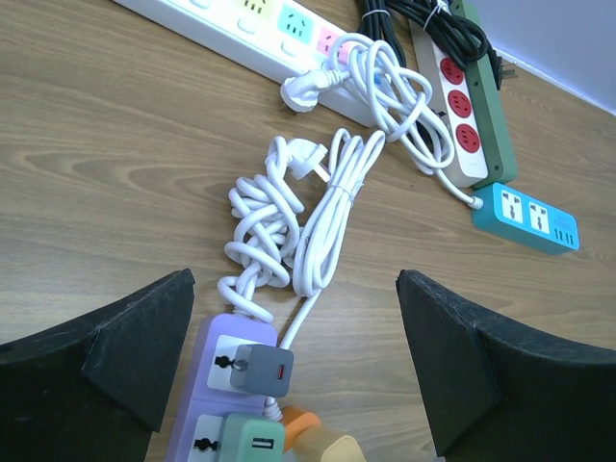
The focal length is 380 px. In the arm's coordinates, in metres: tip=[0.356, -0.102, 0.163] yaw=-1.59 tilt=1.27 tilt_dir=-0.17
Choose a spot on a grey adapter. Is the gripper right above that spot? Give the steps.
Grey adapter: pixel (262, 368)
Going straight down, the gripper lands at: (221, 315)
Error right in the image ≈ 0.020 m
Error up in the image ≈ -0.034 m
Image right, in the arm's axes = (cos(yaw), sin(yaw)) = (cos(-1.59), sin(-1.59)) = (-0.019, -1.000)
Image up, in the arm's axes = (-sin(yaw), cos(yaw)) = (1.000, -0.019)
Move = error right × image right + error up × image up = 0.020 × (-0.019, -1.000) + (-0.034) × (1.000, -0.019) = (-0.034, -0.019) m
Goal = tip + move = (0.356, -0.102) + (-0.034, -0.019) = (0.322, -0.121) m
Length of the move = √((-0.034)² + (-0.019)²) = 0.039 m
Lined up (within 0.02 m)? 0.039 ≥ 0.02, so no
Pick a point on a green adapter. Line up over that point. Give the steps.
Green adapter: pixel (245, 438)
Going straight down, the gripper lands at: (221, 315)
Error right in the image ≈ 0.008 m
Error up in the image ≈ -0.069 m
Image right, in the arm's axes = (cos(yaw), sin(yaw)) = (cos(-1.59), sin(-1.59)) = (-0.019, -1.000)
Image up, in the arm's axes = (-sin(yaw), cos(yaw)) = (1.000, -0.019)
Move = error right × image right + error up × image up = 0.008 × (-0.019, -1.000) + (-0.069) × (1.000, -0.019) = (-0.069, -0.007) m
Goal = tip + move = (0.356, -0.102) + (-0.069, -0.007) = (0.287, -0.109) m
Length of the move = √((-0.069)² + (-0.007)²) = 0.069 m
Lined up to begin with (within 0.02 m)? 0.069 ≥ 0.02, so no
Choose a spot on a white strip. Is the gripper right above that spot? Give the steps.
White strip: pixel (242, 19)
Going straight down, the gripper lands at: (221, 315)
Error right in the image ≈ -0.004 m
Error up in the image ≈ 0.256 m
Image right, in the arm's axes = (cos(yaw), sin(yaw)) = (cos(-1.59), sin(-1.59)) = (-0.019, -1.000)
Image up, in the arm's axes = (-sin(yaw), cos(yaw)) = (1.000, -0.019)
Move = error right × image right + error up × image up = -0.004 × (-0.019, -1.000) + 0.256 × (1.000, -0.019) = (0.256, -0.001) m
Goal = tip + move = (0.356, -0.102) + (0.256, -0.001) = (0.612, -0.103) m
Length of the move = √(0.256² + (-0.001)²) = 0.256 m
Lined up (within 0.02 m)? 0.256 ≥ 0.02, so no
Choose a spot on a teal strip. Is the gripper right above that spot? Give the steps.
Teal strip: pixel (525, 217)
Going straight down, the gripper lands at: (221, 315)
Error right in the image ≈ 0.349 m
Error up in the image ≈ 0.135 m
Image right, in the arm's axes = (cos(yaw), sin(yaw)) = (cos(-1.59), sin(-1.59)) = (-0.019, -1.000)
Image up, in the arm's axes = (-sin(yaw), cos(yaw)) = (1.000, -0.019)
Move = error right × image right + error up × image up = 0.349 × (-0.019, -1.000) + 0.135 × (1.000, -0.019) = (0.128, -0.352) m
Goal = tip + move = (0.356, -0.102) + (0.128, -0.352) = (0.484, -0.454) m
Length of the move = √(0.128² + (-0.352)²) = 0.375 m
Lined up (within 0.02 m)? 0.375 ≥ 0.02, so no
